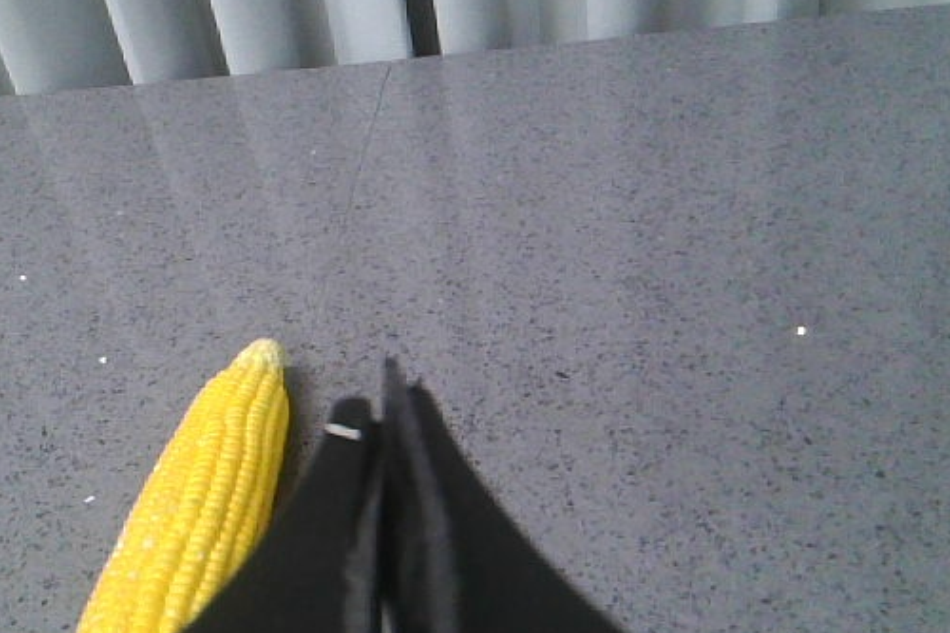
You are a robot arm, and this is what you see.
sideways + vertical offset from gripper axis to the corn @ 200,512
Left 6 centimeters, then down 14 centimeters.
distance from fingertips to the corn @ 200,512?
23 centimeters.
